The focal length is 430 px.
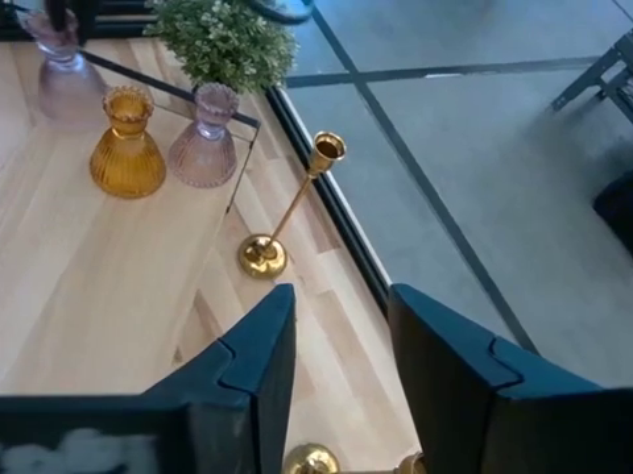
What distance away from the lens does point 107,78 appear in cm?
43.8

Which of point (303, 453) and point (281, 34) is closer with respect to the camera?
point (303, 453)

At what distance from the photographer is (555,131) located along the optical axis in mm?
2677

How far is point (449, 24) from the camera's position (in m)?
2.86

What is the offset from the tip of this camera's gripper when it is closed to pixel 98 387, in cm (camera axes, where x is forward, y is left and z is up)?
(21.0, 17.3, -9.5)

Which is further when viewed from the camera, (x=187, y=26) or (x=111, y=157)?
(x=187, y=26)

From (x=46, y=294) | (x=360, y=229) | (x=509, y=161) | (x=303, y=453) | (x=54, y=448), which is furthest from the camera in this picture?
(x=509, y=161)

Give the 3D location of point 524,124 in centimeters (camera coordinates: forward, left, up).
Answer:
(259.1, -125.3, 68.0)

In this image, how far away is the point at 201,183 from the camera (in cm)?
43.0

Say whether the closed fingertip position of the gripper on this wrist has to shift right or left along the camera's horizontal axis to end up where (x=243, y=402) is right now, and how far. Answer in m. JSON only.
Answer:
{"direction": "left", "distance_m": 0.019}

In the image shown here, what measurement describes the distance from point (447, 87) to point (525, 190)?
0.74 m

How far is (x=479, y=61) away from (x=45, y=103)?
9.449 feet

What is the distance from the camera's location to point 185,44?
0.53 meters

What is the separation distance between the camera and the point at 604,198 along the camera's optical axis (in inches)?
93.75

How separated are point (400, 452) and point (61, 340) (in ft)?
1.33

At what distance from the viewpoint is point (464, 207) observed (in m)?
2.07

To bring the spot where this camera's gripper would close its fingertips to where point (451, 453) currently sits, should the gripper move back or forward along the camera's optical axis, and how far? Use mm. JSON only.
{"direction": "back", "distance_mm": 34}

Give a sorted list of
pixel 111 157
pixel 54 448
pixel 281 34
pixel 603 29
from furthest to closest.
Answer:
1. pixel 603 29
2. pixel 281 34
3. pixel 111 157
4. pixel 54 448

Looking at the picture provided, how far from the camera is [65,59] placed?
1.217ft

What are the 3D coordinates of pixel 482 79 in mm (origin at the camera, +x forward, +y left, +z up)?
(2665, -1029, 979)

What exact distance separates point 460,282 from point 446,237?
0.21 meters

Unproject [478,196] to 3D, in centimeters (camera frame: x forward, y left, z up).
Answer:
(214.1, -80.2, 20.0)

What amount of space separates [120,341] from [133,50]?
522mm

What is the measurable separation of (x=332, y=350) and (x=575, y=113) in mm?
3016

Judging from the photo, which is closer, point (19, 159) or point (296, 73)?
point (19, 159)

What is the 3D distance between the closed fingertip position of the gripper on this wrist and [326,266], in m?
0.51

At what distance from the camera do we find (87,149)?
0.41m
